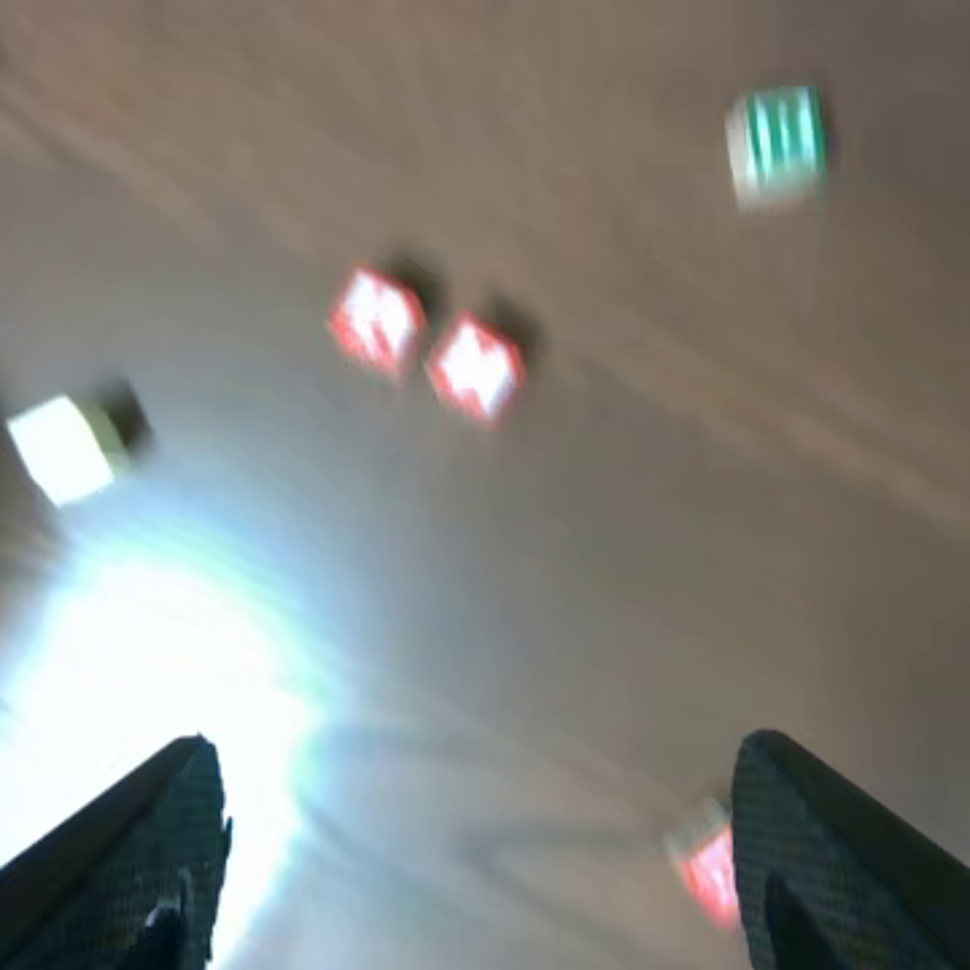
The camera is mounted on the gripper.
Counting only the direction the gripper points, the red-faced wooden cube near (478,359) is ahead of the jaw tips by 29.0 centimetres.
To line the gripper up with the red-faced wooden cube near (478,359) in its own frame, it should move 0.3 centimetres right and 3.7 centimetres down.
